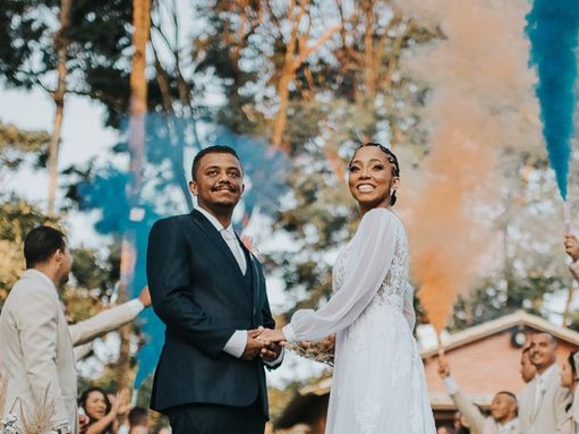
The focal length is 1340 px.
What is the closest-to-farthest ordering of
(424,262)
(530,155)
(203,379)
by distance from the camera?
(203,379) < (424,262) < (530,155)

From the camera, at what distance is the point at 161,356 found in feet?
22.8

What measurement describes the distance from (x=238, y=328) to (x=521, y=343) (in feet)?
84.8

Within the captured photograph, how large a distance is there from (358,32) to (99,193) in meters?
7.25

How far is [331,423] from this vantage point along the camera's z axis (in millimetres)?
7151

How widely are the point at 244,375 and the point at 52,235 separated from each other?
2448 mm

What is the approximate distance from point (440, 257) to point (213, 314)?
66.3ft

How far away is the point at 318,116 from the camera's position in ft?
98.0

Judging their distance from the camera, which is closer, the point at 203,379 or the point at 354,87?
the point at 203,379

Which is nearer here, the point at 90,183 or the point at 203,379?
the point at 203,379

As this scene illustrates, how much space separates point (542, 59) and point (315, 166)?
14.0 meters

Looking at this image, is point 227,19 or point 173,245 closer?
point 173,245

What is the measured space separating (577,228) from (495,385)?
16.1 feet

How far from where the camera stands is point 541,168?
3057cm

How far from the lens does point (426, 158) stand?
92.0ft

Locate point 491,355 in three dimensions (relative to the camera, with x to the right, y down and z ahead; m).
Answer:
(5.14, 3.52, 33.95)

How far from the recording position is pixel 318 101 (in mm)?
29923

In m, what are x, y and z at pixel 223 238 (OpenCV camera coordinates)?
(-0.35, 0.11, 7.03)

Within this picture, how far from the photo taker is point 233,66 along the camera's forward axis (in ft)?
100

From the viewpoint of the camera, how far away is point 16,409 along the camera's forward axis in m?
8.11

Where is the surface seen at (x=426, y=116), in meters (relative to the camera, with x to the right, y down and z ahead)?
(2.95, -2.17, 28.82)

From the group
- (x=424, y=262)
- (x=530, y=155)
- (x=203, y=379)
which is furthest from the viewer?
(x=530, y=155)

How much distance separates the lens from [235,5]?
3095 centimetres
